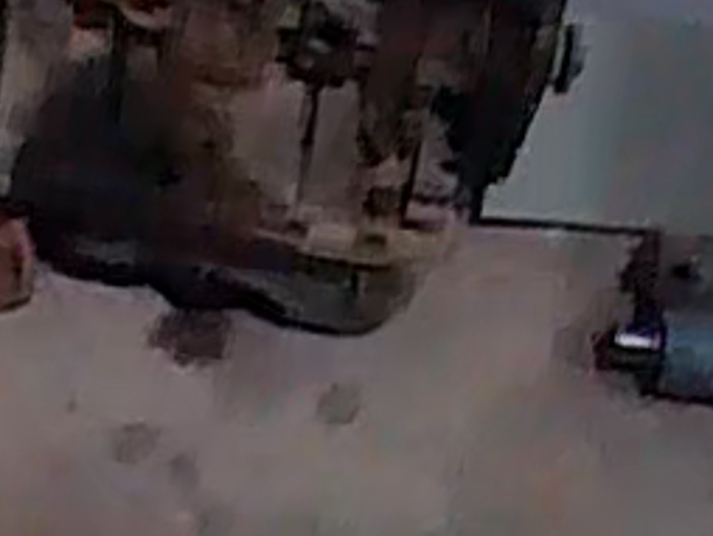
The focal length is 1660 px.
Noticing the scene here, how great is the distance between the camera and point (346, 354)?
1348 mm

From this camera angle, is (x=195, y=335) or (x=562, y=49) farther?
(x=195, y=335)

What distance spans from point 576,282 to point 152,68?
1.348 feet

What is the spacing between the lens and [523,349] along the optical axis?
54.45 inches

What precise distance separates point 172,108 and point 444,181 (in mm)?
207

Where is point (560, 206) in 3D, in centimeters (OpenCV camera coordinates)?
(17.6, -5.5, 146.9)

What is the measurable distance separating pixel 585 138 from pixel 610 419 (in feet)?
0.774

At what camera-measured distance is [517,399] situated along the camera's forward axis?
1374 mm

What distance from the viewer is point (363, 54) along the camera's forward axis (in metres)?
1.157

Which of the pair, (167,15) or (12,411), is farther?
(12,411)

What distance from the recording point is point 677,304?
140.0 cm

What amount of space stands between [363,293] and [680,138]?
12.64 inches

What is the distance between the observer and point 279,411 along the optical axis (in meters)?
1.345

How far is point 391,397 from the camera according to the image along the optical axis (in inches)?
53.54

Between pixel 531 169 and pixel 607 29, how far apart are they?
0.488 ft

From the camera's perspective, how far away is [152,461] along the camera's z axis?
4.361 feet

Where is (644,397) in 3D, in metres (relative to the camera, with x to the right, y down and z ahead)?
(0.231, 0.104, 1.387)

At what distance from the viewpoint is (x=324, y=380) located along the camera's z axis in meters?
1.350

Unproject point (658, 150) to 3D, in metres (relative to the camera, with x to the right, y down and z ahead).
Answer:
(0.254, -0.101, 1.433)

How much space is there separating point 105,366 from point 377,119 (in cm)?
31.8

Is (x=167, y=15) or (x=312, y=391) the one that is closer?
(x=167, y=15)
